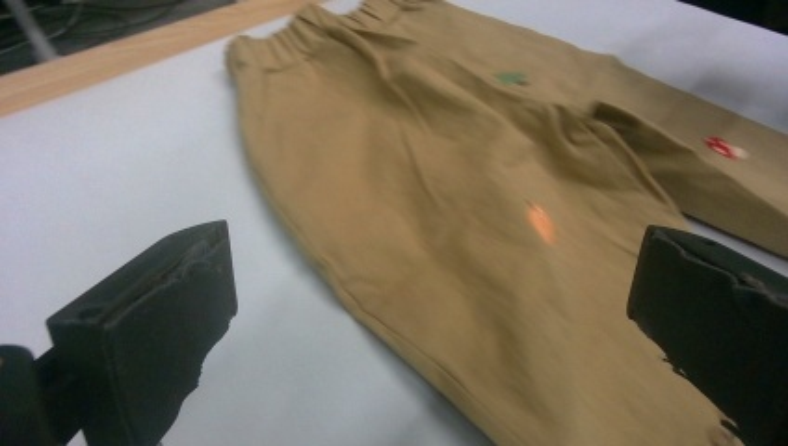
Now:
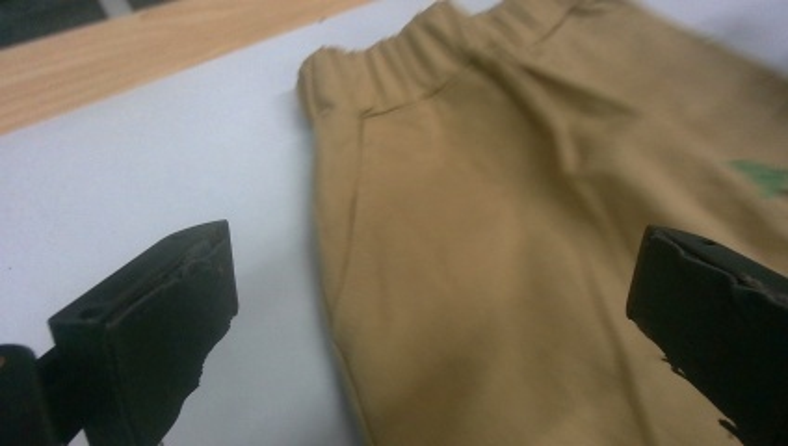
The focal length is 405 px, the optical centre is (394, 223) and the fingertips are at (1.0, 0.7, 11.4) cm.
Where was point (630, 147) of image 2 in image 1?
[417, 60]
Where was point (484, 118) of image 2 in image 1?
[341, 65]
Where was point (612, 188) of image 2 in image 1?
[407, 81]
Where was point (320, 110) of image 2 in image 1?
[239, 68]
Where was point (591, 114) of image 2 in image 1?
[394, 48]
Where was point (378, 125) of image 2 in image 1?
[277, 76]
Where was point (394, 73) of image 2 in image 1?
[285, 48]
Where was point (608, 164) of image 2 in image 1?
[403, 68]
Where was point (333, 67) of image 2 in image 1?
[245, 46]
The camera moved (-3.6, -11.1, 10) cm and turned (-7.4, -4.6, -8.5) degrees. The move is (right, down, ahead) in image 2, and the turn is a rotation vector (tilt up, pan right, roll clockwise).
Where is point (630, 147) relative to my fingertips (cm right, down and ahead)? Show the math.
In image 1: (417, 60)
Lens distortion: small
Without the rotation = (417, 60) rotated by (7.4, 4.6, 8.5) degrees = (482, 2)
Disparity in x = 482 - 630 = -148 px
Pixels from centre = 482 - 394 = 88 px
Depth = (focal length * move right - pixels from centre * move ahead) / disparity = (405 * (-3.6) - 88 * 10) / (-148) = (-1458 - 880) / (-148) = -2338 / (-148) = 15.8 cm
Right of the camera = (x - centre x) * depth / focal length = (630 - 394) * 15.8 / 405 = 9.2 cm
Down from the camera = (y - centre y) * depth / focal length = (147 - 223) * 15.8 / 405 = -3.0 cm
Offset = (right, down, depth) - fingertips = (9.2, -3.0, 15.8) - (1.0, 0.7, 11.4) = (8.2, -3.7, 4.4) cm
Between the fingers? no
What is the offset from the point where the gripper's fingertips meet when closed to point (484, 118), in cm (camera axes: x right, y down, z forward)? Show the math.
In image 1: (341, 65)
Lens distortion: small
Without the rotation = (341, 65) rotated by (7.4, 4.6, 8.5) degrees = (401, -2)
Disparity in y = -2 - 118 = -120 px
Pixels from centre = -2 - 223 = -225 px
Depth = (focal length * move down - pixels from centre * move ahead) / disparity = (405 * (-11.1) - (-225) * 10) / (-120) = (-4495.5 - (-2250)) / (-120) = -2245.5 / (-120) = 18.7 cm
Right of the camera = (x - centre x) * depth / focal length = (484 - 394) * 18.7 / 405 = 4.2 cm
Down from the camera = (y - centre y) * depth / focal length = (118 - 223) * 18.7 / 405 = -4.8 cm
Offset = (right, down, depth) - fingertips = (4.2, -4.8, 18.7) - (1.0, 0.7, 11.4) = (3.2, -5.5, 7.3) cm
Between the fingers? no
